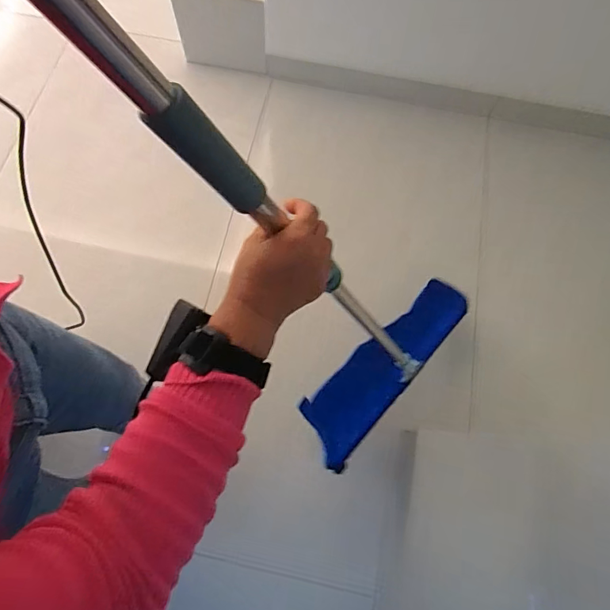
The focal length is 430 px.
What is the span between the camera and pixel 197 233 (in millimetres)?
1393

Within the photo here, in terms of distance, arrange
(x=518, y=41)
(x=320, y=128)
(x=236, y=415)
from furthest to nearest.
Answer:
(x=320, y=128) → (x=518, y=41) → (x=236, y=415)

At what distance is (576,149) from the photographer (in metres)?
1.406

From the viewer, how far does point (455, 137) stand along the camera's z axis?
142.2 centimetres

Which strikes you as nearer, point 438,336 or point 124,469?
point 124,469

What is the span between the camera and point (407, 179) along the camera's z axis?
1505 millimetres

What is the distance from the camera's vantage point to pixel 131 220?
134.3cm

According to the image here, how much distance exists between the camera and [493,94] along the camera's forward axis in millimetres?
1293

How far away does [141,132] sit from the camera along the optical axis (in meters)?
1.218

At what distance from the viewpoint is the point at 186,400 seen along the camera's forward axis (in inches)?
12.19

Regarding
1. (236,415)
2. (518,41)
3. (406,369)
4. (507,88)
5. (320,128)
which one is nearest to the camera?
(236,415)

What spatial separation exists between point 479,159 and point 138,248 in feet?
3.955

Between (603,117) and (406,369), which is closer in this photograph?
(406,369)

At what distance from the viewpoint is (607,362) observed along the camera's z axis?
139.8cm

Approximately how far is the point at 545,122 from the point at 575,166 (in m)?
0.200

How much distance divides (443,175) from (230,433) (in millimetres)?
1431

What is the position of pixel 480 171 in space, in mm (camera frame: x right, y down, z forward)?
(619, -476, 1495)

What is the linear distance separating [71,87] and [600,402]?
1.777 m

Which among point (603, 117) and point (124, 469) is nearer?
point (124, 469)

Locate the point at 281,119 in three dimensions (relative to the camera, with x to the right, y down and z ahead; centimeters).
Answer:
(-8.5, -65.7, 144.7)

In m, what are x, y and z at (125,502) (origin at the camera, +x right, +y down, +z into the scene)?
(-0.111, 0.119, 0.273)

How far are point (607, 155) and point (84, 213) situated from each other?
172.2 cm

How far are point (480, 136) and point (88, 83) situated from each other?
1.235 meters
